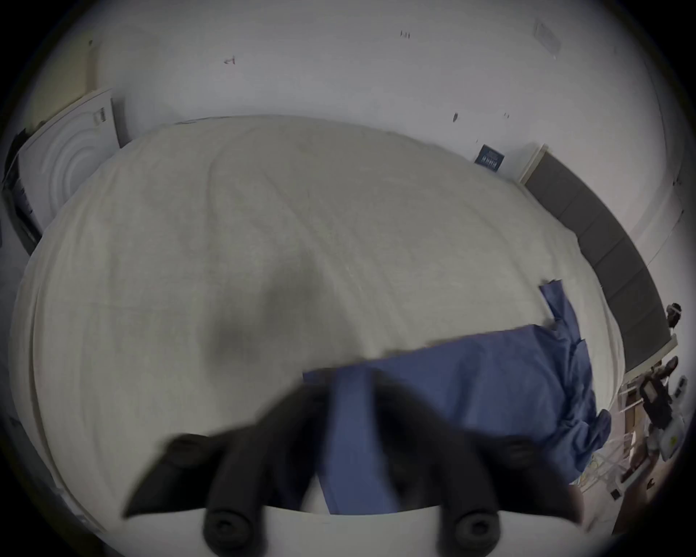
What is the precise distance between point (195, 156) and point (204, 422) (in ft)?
1.523

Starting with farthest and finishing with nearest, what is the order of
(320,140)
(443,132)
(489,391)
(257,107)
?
(443,132) → (257,107) → (320,140) → (489,391)

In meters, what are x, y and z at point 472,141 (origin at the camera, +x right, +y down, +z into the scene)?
(0.606, -0.676, 0.743)

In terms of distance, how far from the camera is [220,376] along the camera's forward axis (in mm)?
138

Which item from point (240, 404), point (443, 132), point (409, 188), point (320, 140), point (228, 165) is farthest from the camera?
point (443, 132)

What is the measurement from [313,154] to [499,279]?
0.425m

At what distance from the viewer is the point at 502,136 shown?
690mm

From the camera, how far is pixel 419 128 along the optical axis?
716 millimetres

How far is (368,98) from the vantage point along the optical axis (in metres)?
0.610

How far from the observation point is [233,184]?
26.7cm

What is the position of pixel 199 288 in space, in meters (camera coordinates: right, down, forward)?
(-0.148, 0.009, 0.172)

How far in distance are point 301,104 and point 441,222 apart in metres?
0.739

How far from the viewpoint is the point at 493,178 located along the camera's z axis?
68.0 centimetres

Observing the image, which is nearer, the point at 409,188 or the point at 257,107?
the point at 409,188

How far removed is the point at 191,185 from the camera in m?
0.250

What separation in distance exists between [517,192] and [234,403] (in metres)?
1.165

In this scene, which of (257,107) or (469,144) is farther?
(469,144)

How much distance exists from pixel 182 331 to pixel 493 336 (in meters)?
0.349

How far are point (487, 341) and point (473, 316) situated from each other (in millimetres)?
37

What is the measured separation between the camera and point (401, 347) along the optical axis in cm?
18.9

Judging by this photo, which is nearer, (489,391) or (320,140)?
(489,391)

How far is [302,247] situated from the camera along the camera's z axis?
227 millimetres

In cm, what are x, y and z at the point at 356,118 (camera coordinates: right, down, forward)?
(3.4, -65.7, 68.0)
